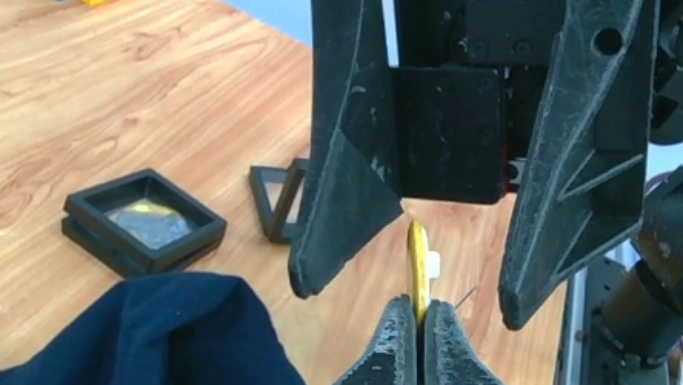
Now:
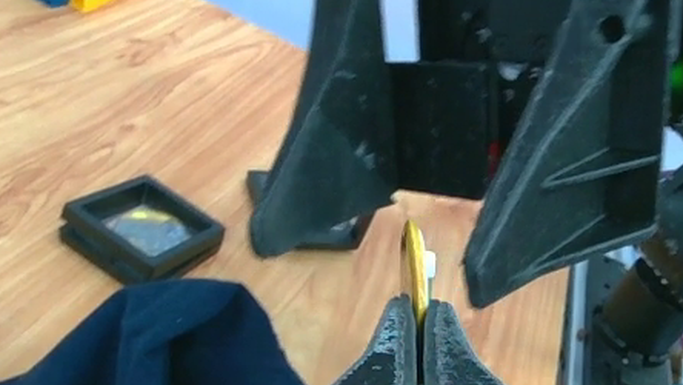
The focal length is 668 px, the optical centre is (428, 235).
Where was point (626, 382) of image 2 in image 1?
[624, 384]
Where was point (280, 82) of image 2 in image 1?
[283, 79]
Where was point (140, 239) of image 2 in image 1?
[142, 232]
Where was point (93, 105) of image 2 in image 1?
[97, 98]
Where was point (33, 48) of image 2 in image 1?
[39, 40]
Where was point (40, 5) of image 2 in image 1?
out of view
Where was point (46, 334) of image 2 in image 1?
[47, 325]
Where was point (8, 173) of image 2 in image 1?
[12, 164]
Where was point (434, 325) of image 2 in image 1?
on the gripper
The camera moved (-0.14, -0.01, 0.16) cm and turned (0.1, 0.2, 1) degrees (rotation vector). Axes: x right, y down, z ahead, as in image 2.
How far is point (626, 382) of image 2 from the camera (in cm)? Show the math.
Match in image 1: (624, 384)
Lens distortion: small
With the camera's turn undone = (624, 384) rotated by (-0.1, -0.2, -1) degrees = (624, 382)
Disparity in x = 624 - 626 = -2 px, too small to triangulate
Depth by eye ≈ 47.9 cm
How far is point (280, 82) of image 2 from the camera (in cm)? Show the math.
Match in image 1: (283, 79)
Lens distortion: small
With the camera's turn undone = (283, 79) rotated by (-0.1, -0.2, -1) degrees = (278, 83)
Disparity in x = 278 - 280 = -2 px, too small to triangulate
Depth by eye ≈ 64.5 cm
